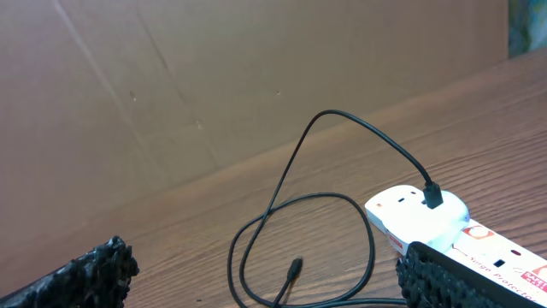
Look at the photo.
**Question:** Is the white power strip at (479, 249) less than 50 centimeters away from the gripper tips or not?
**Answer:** Yes

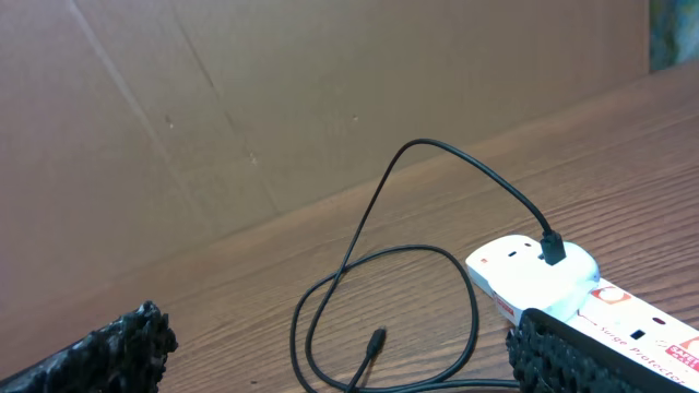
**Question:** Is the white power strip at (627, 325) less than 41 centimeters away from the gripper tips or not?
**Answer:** Yes

